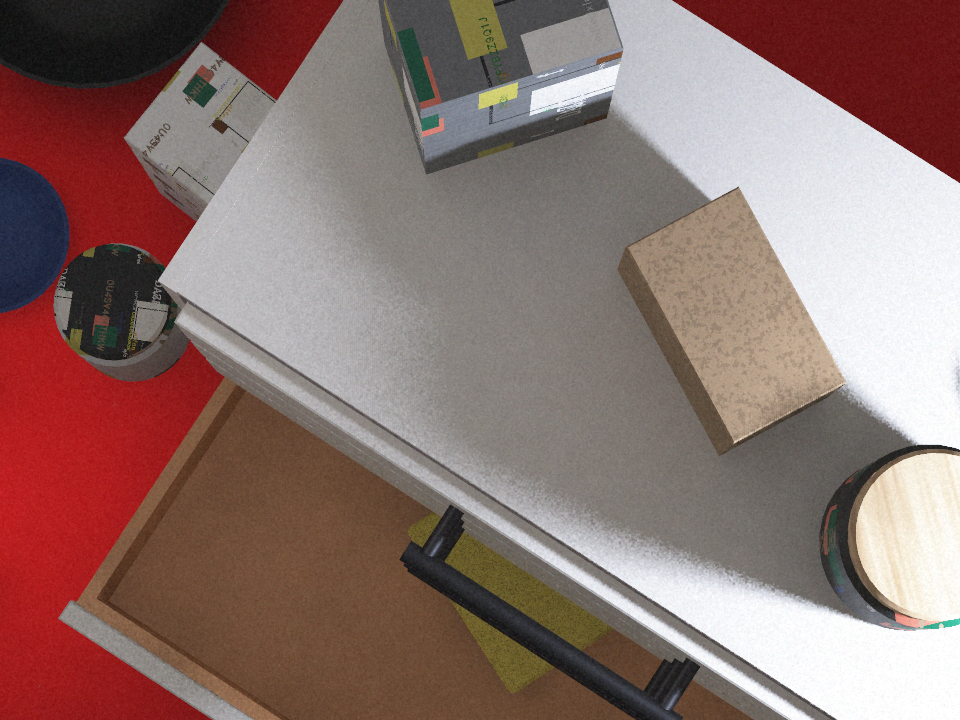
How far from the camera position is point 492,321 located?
1.476 m

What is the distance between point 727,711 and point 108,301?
42.4cm

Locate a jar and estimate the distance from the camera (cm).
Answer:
(119,313), 180.8 cm

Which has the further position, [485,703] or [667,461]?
[485,703]

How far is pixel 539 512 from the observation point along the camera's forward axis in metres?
1.467

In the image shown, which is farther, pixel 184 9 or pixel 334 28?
pixel 184 9

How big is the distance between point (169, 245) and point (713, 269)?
0.614 m

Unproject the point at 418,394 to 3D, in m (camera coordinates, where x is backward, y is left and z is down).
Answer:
(-1.472, 0.029, 0.016)

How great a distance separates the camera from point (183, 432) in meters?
1.924

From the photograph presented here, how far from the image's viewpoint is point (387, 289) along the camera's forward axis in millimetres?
1477

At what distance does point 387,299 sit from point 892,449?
0.245 m

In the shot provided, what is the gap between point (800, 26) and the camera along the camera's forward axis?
1949mm

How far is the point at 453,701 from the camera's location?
1808 millimetres

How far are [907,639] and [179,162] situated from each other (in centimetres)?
51.0

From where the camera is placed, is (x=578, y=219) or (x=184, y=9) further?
(x=184, y=9)

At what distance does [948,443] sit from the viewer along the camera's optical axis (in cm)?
147.1

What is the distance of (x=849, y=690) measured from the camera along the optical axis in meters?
1.460

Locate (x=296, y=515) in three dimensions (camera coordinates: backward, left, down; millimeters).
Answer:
(-1818, 105, 89)
